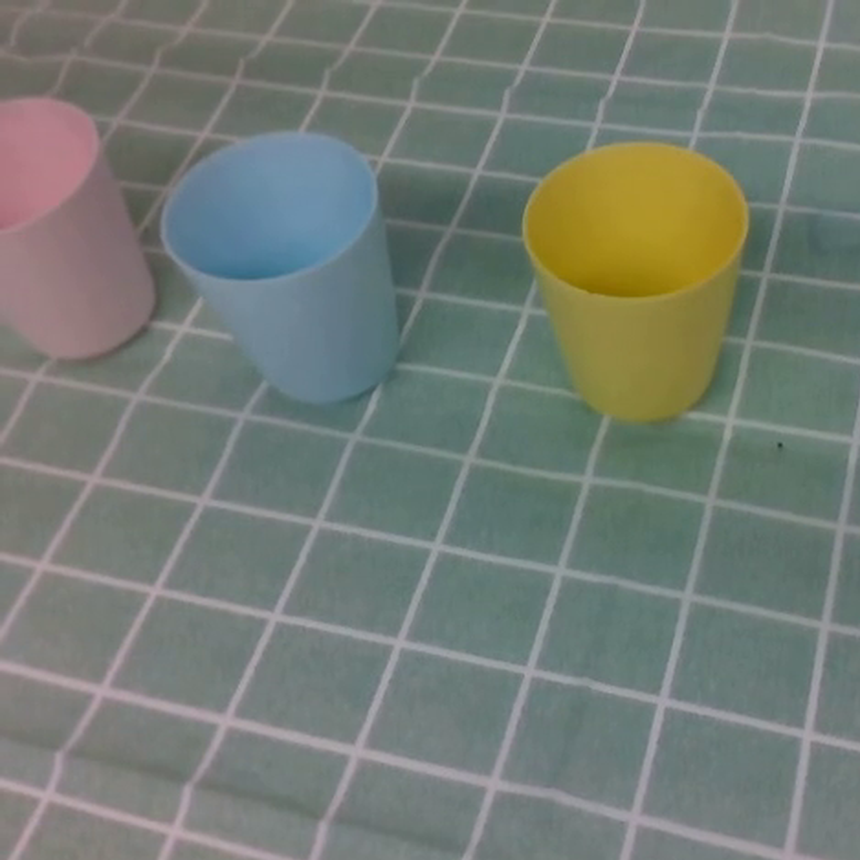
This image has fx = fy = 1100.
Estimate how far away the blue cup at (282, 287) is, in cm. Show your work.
Physical size ≈ 10.3 cm
Opposite edges: (257, 137), (302, 401)
Size in the image = √((302 - 257)² + (401 - 137)²) = 268 px
Depth = focal length · physical size / size in the image = 1100 · 10.3 / 268 = 42.3 cm
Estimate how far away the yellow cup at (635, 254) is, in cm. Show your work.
Physical size ≈ 10.4 cm
Opposite edges: (635, 143), (635, 420)
Size in the image = 420 - 143 = 277 px
Depth = focal length · physical size / size in the image = 1100 · 10.4 / 277 = 41.3 cm
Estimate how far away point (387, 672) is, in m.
0.39
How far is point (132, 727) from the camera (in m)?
0.38
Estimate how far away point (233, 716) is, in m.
0.38
